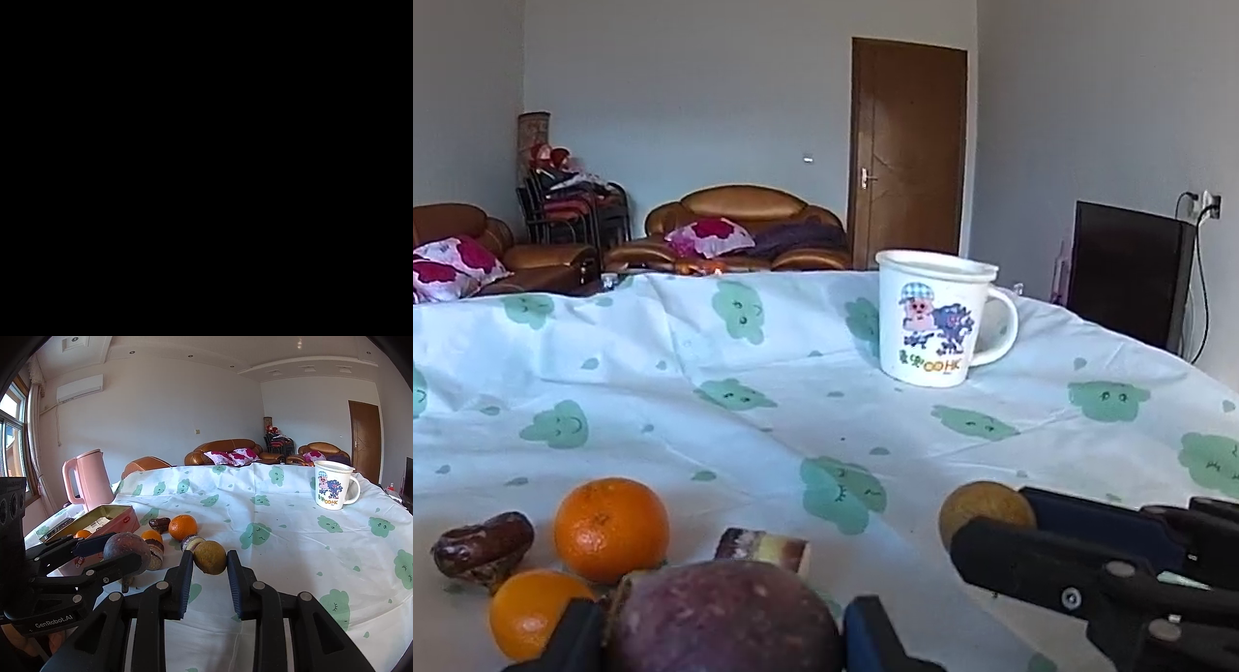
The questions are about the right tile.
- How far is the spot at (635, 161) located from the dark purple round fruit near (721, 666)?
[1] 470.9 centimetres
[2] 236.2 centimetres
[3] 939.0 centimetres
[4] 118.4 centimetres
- 1
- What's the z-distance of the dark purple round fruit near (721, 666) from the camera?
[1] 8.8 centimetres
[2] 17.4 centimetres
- 1
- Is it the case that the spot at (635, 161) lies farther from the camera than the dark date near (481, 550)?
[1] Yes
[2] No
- 1
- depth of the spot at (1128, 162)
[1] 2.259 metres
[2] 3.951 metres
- 1
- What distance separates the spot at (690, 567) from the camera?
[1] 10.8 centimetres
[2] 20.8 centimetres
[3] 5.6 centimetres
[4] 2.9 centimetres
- 1
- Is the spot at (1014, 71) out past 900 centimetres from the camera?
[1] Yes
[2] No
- 2
